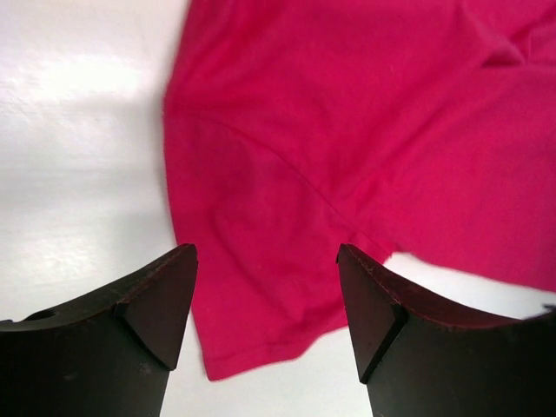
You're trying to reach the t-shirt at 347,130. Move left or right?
right
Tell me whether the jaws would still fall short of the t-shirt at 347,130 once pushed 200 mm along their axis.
No
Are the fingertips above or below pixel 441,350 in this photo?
Above
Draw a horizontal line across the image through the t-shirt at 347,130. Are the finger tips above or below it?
Below
